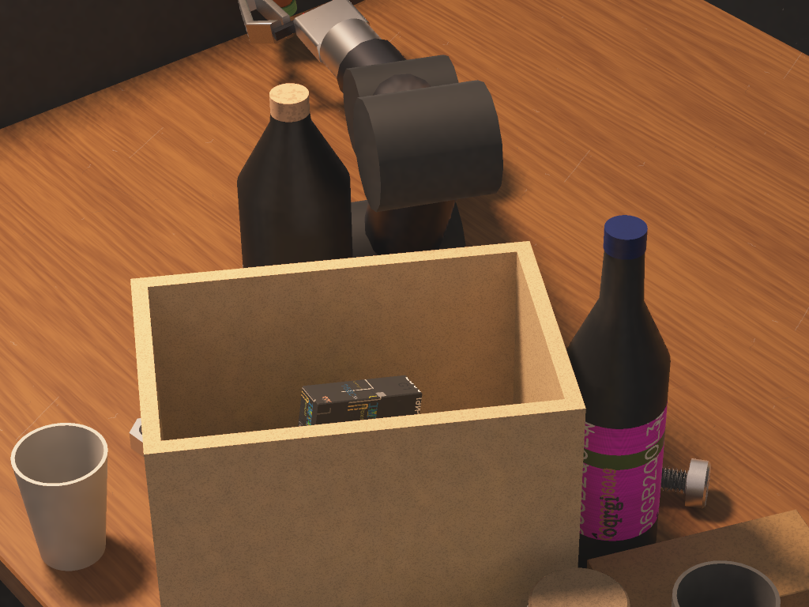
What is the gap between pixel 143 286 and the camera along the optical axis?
1.578 m

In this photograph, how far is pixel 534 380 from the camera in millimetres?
1585

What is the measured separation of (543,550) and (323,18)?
2.484 ft

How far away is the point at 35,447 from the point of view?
1643 millimetres

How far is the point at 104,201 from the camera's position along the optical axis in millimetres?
2061

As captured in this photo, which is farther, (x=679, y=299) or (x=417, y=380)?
(x=679, y=299)

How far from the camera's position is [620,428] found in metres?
1.550

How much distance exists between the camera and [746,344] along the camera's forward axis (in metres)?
1.871

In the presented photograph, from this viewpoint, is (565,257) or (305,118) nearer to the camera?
(305,118)

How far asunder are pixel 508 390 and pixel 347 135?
53.7 centimetres

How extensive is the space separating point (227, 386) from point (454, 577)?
0.793ft

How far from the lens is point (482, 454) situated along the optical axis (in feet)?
4.827

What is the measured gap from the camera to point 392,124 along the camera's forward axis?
1593 millimetres

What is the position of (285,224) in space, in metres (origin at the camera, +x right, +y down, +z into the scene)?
(-0.091, -0.060, 1.637)

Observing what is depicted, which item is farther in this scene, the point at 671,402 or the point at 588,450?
the point at 671,402

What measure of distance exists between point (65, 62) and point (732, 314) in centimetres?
73.7

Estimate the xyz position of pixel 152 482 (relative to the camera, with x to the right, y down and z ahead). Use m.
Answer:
(-0.170, 0.120, 1.443)
